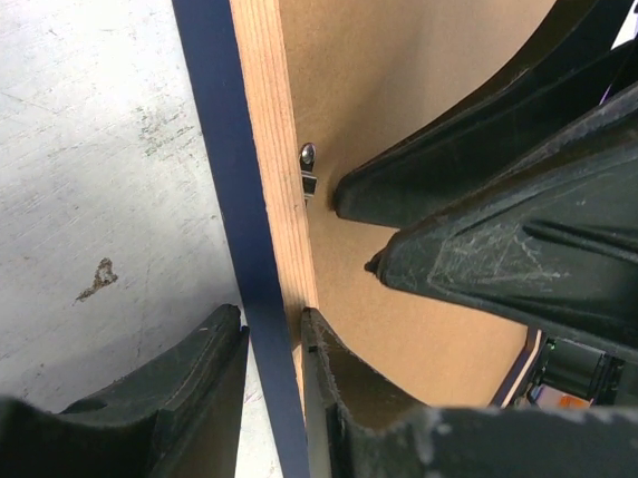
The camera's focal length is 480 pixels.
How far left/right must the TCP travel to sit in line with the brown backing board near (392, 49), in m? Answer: right: 0.041 m
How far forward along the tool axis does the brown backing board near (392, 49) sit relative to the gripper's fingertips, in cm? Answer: 8.2 cm
